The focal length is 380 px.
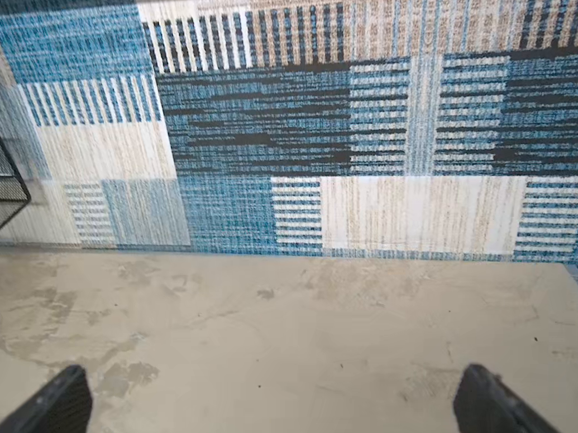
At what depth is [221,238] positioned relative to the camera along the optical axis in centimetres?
59.2

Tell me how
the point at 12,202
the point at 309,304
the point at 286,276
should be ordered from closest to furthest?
the point at 309,304
the point at 286,276
the point at 12,202

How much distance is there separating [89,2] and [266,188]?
0.316 m

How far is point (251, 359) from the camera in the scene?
422 millimetres

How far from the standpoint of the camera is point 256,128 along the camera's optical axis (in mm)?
493

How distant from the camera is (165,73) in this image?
1.542 feet

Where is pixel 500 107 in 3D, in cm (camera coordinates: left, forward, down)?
(-24.3, 43.6, -11.9)

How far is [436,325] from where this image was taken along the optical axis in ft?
1.438

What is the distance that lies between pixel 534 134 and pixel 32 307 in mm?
669

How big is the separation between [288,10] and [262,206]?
0.253 meters

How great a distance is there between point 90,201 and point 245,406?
0.397 metres

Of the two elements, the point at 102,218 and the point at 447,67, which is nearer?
the point at 447,67

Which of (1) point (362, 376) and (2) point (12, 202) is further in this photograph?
(2) point (12, 202)

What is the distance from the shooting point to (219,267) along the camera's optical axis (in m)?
0.544

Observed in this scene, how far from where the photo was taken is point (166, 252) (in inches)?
24.41

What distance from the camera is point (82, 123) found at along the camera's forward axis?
1.722 ft

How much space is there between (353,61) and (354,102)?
0.047 meters

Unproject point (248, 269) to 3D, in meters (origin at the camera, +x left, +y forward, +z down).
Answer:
(0.058, 0.536, 0.067)

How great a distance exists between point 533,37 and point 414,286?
11.52 inches

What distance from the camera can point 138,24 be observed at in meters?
0.440

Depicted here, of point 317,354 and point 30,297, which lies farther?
point 30,297

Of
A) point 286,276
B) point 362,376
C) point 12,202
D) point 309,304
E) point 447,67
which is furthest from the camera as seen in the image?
point 12,202

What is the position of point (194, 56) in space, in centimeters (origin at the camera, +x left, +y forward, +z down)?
(12.0, 45.3, -18.9)
